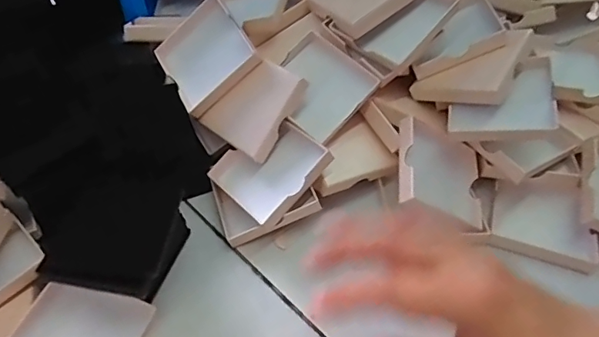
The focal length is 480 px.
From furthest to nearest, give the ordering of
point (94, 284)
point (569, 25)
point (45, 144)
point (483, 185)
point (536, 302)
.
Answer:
point (569, 25) > point (483, 185) > point (45, 144) > point (94, 284) > point (536, 302)

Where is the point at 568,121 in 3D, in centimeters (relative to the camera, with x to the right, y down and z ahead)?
(25.9, -4.5, 48.2)

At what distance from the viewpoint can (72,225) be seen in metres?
0.342

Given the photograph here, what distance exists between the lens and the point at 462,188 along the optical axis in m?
0.426

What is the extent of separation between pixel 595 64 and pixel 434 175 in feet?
0.721

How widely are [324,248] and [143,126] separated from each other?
211 mm

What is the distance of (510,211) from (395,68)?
16.6 cm

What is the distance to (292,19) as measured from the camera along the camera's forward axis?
463 millimetres

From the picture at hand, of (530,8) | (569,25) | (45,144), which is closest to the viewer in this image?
(45,144)

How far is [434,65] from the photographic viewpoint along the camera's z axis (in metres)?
0.433

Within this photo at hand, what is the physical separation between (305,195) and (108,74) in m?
0.201

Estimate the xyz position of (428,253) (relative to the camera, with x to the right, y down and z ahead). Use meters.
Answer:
(0.064, 0.043, 0.246)

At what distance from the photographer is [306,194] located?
38.6 cm

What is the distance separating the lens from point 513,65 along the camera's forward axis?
0.401 m

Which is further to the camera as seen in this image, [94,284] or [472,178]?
[472,178]

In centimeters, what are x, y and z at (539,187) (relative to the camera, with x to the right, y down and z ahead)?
(20.7, 1.6, 43.0)

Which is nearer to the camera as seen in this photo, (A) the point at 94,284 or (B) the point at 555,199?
(A) the point at 94,284

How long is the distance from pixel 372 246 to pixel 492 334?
0.225 feet

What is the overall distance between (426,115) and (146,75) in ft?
0.831

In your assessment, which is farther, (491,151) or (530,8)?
(530,8)

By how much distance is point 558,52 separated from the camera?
51.3 centimetres

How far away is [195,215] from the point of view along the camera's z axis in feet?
1.339

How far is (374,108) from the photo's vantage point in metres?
0.427
